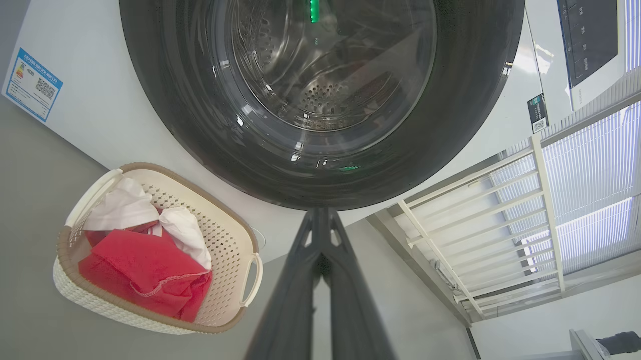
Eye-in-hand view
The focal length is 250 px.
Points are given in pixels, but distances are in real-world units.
* **Distance (the spot at pixel (227, 316), the spot at pixel (425, 246)):** 7 feet
* **direct distance the spot at pixel (214, 274)–the spot at pixel (417, 255):** 6 feet
* **depth of the spot at pixel (425, 246):** 7 feet
* **the spot at pixel (214, 274) camera distance:** 2 feet
* **nearer item, the spot at pixel (389, 312) vs the spot at pixel (227, 316):** the spot at pixel (227, 316)
